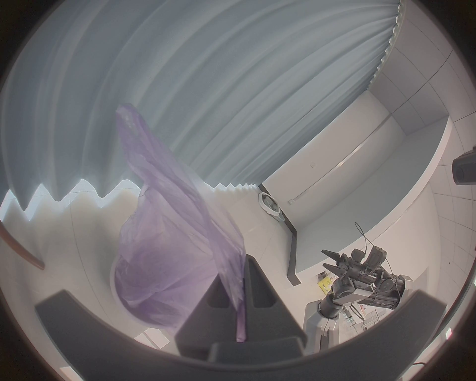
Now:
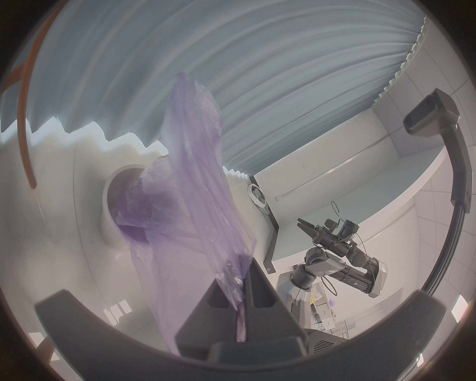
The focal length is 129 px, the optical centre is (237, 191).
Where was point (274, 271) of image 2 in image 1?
[298, 283]
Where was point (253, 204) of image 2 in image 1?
[266, 214]
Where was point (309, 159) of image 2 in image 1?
[316, 156]
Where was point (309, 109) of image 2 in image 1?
[309, 108]
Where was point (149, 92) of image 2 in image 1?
[129, 139]
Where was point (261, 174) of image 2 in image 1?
[269, 180]
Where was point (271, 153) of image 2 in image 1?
[276, 159]
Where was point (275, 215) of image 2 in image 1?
[291, 220]
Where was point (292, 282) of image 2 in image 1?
[320, 314]
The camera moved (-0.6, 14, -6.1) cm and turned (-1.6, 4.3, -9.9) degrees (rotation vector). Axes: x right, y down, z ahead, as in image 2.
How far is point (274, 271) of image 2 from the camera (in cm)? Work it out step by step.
In image 1: (298, 283)
Lens distortion: too large to triangulate
Depth by eye ≈ 114.0 cm
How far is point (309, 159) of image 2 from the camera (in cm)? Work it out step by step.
In image 1: (316, 156)
Lens distortion: too large to triangulate
Depth by eye ≈ 195.0 cm
